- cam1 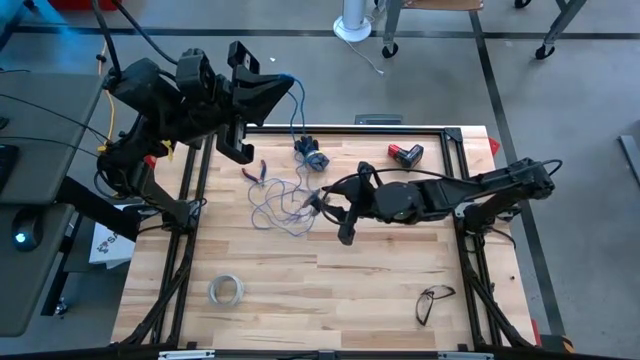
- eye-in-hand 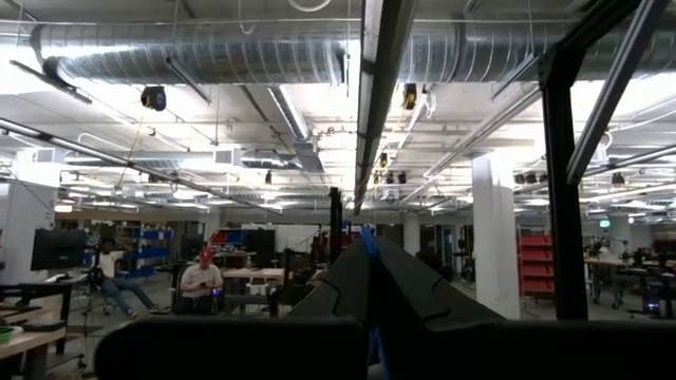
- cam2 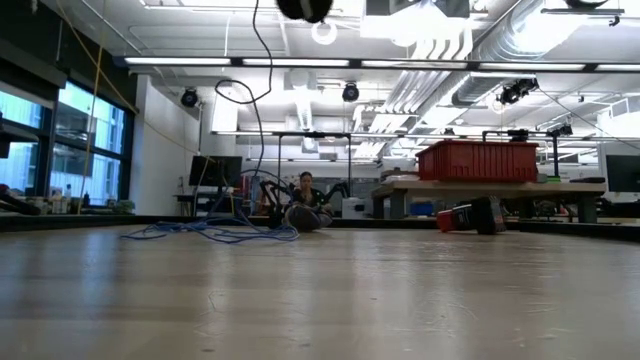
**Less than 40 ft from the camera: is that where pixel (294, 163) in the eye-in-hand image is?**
Yes.

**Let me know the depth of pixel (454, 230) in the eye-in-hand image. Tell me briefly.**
About 17.7 ft from the camera.

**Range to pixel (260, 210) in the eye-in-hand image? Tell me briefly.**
18.1 ft.

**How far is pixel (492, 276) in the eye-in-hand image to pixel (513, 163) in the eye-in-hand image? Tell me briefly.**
Around 5.6 ft, point to point.

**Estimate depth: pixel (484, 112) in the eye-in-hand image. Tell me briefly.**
Maybe 13.0 ft.

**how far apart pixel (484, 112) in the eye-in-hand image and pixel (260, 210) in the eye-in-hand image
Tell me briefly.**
Straight line: 11.7 ft.

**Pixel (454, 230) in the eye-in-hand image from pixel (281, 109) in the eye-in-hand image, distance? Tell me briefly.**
Around 11.1 ft.

